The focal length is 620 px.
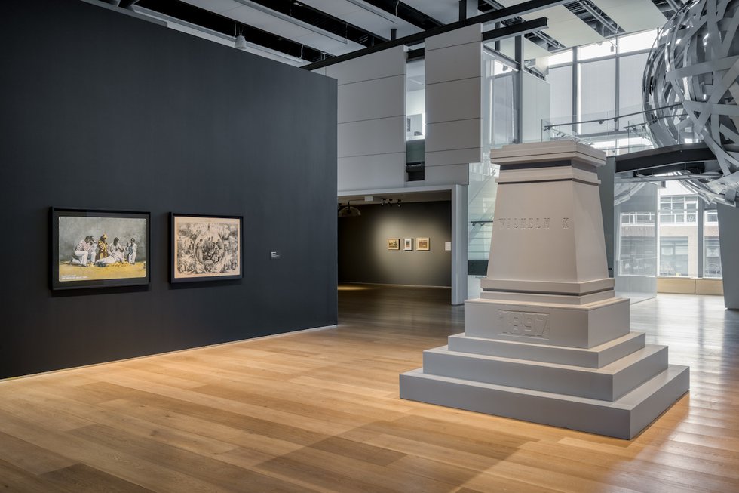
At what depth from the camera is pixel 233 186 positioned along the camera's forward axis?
9.38m

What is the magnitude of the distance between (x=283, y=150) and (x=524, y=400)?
625cm

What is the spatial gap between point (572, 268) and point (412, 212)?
605 inches

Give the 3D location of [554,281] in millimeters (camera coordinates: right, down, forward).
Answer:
(1692, 317, 5680)

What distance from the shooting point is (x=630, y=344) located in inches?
238

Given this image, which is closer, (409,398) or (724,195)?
(409,398)

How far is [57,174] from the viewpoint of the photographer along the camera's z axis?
24.0 ft

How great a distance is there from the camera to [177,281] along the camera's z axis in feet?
28.1

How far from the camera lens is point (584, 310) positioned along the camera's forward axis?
17.7 ft

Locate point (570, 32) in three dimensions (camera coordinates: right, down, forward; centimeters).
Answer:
(549, -585, 1697)

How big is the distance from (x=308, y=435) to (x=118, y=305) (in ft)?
13.6

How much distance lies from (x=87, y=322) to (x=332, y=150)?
17.1 feet

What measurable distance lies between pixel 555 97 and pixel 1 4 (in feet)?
60.1

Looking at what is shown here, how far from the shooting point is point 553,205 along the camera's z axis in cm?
570

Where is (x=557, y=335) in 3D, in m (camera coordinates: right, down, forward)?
(1.68, 0.79, 5.55)

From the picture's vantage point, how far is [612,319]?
593 centimetres

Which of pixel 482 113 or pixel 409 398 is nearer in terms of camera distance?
pixel 409 398

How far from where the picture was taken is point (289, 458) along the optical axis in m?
4.39

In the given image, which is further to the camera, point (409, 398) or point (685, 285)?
point (685, 285)

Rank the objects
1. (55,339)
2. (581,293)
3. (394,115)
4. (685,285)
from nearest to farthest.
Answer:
1. (581,293)
2. (55,339)
3. (394,115)
4. (685,285)

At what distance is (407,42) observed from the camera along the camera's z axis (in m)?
16.1

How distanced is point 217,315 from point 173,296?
82cm

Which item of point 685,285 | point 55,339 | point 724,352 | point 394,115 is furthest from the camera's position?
point 685,285
